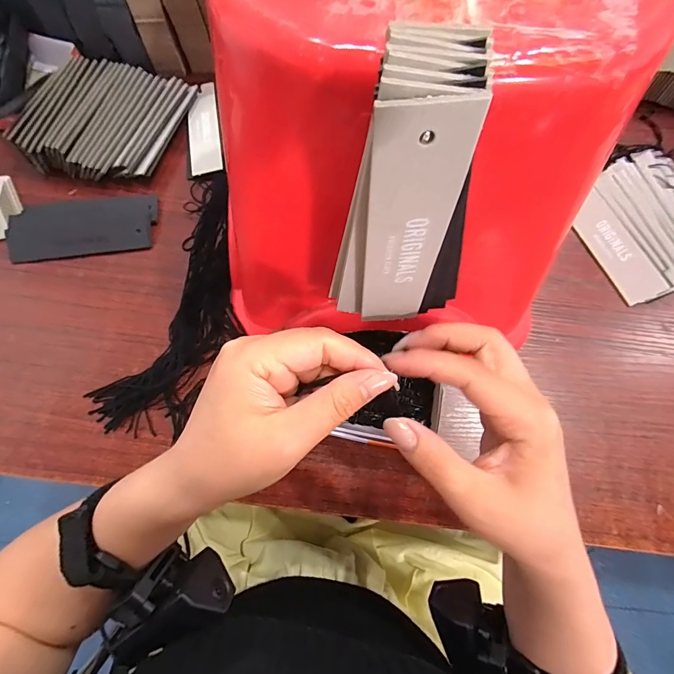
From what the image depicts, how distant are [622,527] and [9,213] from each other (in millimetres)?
590

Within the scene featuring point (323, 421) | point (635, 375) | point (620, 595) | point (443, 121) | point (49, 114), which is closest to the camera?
point (443, 121)

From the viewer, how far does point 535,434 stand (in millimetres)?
160

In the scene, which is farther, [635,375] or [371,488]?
[635,375]

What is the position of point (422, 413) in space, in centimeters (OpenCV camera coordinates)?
(6.8, 6.1, 29.6)

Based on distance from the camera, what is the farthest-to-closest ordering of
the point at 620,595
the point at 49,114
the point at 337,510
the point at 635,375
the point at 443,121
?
the point at 620,595
the point at 49,114
the point at 635,375
the point at 337,510
the point at 443,121

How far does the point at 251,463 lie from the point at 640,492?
30.6cm

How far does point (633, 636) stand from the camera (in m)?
0.870

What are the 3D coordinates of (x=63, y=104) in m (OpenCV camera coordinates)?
(-0.272, -0.231, 0.368)

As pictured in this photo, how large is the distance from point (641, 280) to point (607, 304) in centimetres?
3.2

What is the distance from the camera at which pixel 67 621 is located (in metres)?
0.216

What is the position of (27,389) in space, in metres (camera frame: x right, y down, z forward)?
(-0.257, 0.044, 0.307)

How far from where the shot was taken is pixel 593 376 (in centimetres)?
31.8

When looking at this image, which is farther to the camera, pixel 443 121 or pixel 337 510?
pixel 337 510

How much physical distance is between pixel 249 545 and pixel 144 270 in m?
0.323

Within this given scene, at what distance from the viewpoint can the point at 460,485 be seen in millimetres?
157

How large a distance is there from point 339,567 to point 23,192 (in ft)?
1.602

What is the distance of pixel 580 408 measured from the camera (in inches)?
12.24

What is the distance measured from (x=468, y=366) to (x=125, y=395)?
0.886 feet

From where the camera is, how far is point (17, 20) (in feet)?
1.286

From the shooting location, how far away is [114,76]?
38.7cm

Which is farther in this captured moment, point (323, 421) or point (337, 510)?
point (337, 510)

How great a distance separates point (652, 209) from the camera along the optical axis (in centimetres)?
34.6
